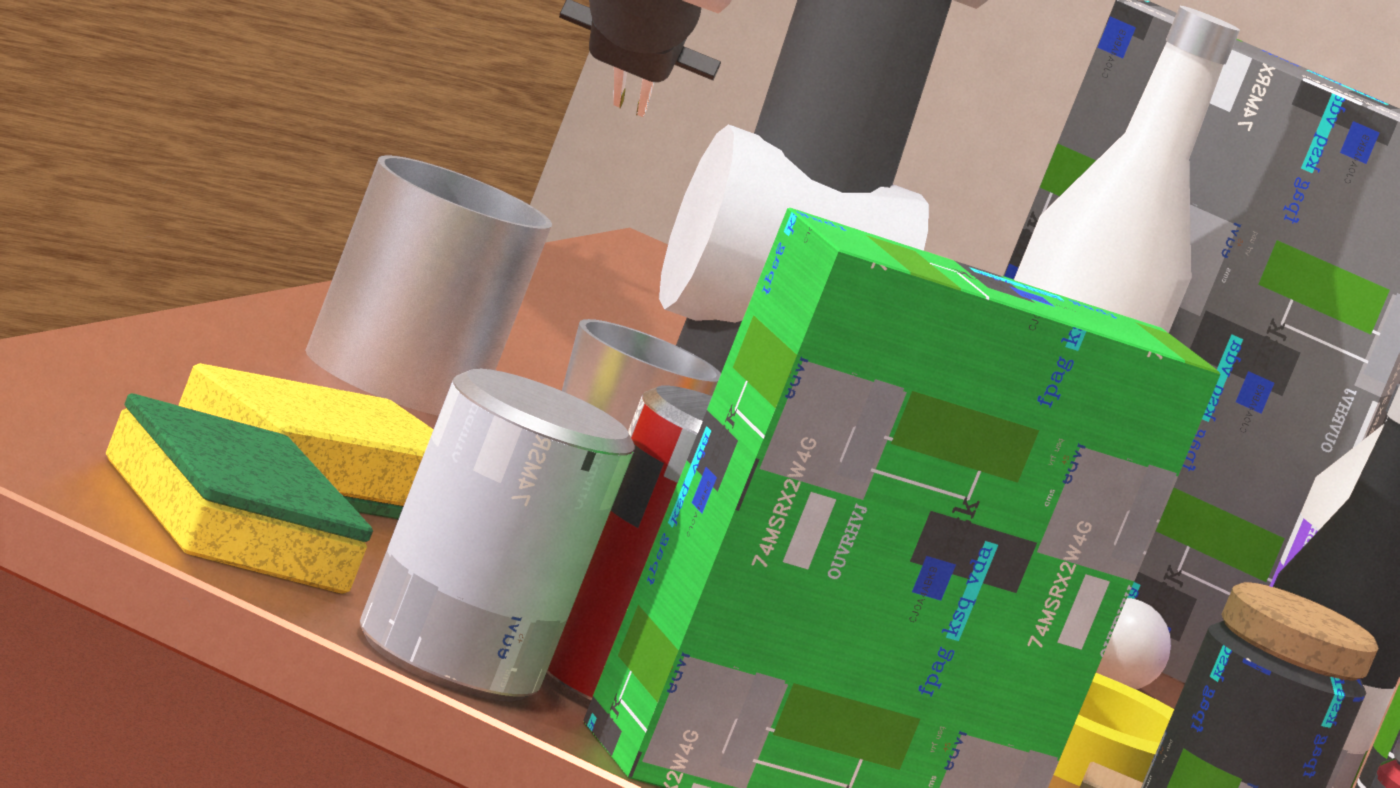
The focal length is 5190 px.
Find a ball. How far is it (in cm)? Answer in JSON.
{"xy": [1136, 646], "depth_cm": 237.9}
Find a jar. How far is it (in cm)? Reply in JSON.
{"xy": [1266, 696], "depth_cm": 196.4}
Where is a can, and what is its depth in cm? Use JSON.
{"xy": [496, 535], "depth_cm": 195.2}
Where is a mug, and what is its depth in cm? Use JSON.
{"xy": [426, 283], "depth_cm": 239.4}
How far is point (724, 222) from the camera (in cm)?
235.8
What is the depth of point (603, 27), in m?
2.787
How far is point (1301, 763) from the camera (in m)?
1.972
